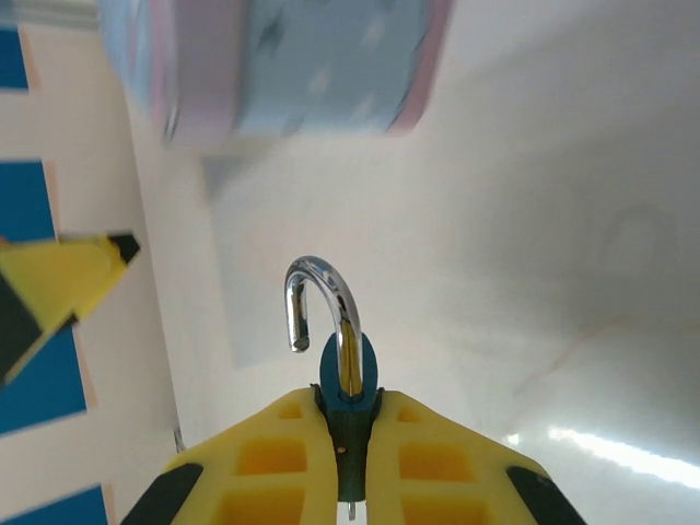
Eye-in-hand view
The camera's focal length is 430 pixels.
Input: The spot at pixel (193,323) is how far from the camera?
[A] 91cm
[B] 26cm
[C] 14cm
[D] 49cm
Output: D
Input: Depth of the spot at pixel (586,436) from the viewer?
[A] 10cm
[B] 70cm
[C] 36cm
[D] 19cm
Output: A
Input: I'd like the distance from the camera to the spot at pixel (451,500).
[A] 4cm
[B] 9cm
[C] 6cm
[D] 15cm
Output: C
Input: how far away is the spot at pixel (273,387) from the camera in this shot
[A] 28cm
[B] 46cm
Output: A
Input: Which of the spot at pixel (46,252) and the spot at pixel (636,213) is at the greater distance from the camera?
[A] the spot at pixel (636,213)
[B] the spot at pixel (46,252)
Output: B
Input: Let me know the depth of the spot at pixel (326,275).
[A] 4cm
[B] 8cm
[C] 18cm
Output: B
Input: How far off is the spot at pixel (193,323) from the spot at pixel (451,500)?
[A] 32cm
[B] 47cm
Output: B
